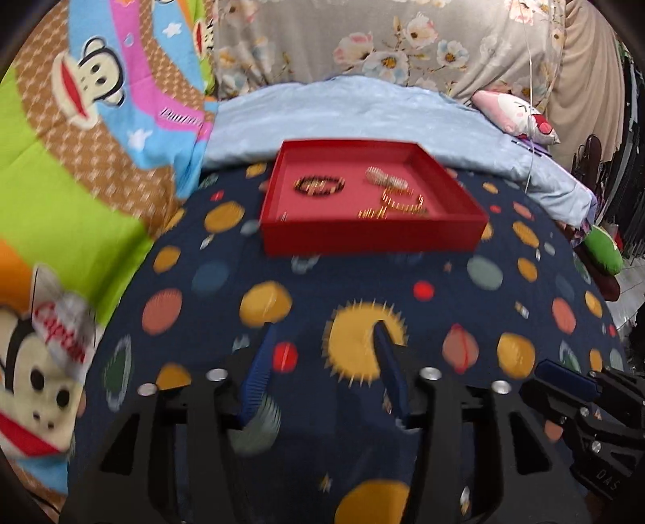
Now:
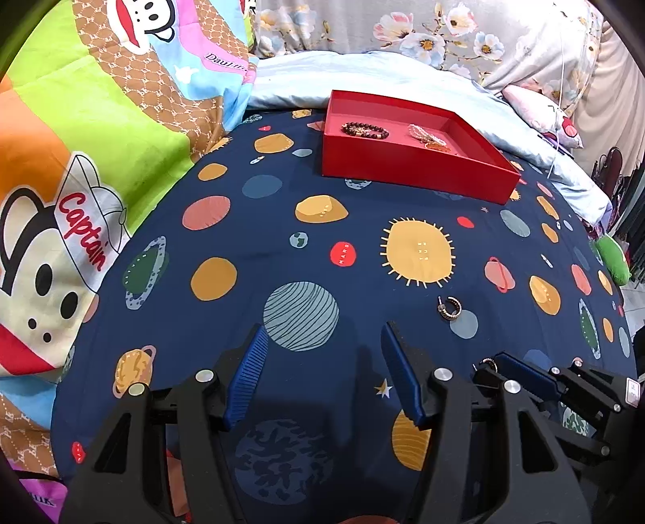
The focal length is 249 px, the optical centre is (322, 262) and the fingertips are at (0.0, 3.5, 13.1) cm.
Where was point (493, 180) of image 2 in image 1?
[456, 231]
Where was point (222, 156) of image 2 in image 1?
[176, 236]
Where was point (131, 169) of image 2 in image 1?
[89, 271]
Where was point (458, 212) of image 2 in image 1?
[415, 278]
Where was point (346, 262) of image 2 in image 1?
[287, 368]
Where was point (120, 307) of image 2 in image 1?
[104, 405]
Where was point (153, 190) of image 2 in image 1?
[116, 281]
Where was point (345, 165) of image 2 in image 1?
[289, 246]
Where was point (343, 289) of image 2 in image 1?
[285, 397]
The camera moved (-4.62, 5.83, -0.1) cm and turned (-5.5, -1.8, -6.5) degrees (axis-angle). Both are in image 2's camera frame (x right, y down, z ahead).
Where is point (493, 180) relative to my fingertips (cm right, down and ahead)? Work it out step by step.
Match in image 1: (456, 231)
Lens distortion: too large to triangulate
Estimated depth ≈ 22.9 cm
Right of the camera ≈ 20.0 cm
Down from the camera ≈ -9.5 cm
Offset = (right, down, depth) - fingertips = (20.0, -9.5, 22.9) - (0.0, 3.5, 13.1) = (20.0, -13.0, 9.8) cm
Between the fingers? no
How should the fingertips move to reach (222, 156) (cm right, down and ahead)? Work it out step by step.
Match in image 1: (176, 236)
Lens distortion: too large to triangulate
Estimated depth ≈ 28.8 cm
Right of the camera ≈ -13.2 cm
Down from the camera ≈ -14.0 cm
Offset = (right, down, depth) - fingertips = (-13.2, -14.0, 28.8) - (0.0, 3.5, 13.1) = (-13.2, -17.5, 15.7) cm
Between the fingers? no
